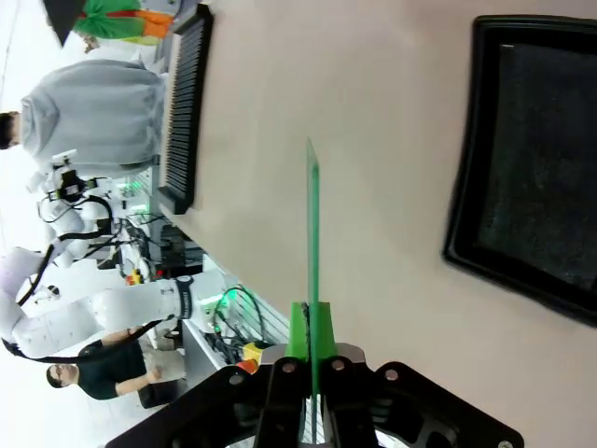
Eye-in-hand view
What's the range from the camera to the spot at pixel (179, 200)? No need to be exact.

approximately 72 cm

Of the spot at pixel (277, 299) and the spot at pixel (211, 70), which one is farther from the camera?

the spot at pixel (211, 70)

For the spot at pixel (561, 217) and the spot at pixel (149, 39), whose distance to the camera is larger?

the spot at pixel (149, 39)

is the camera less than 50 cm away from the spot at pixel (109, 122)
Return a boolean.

false

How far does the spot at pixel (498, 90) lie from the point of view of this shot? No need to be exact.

approximately 20 cm

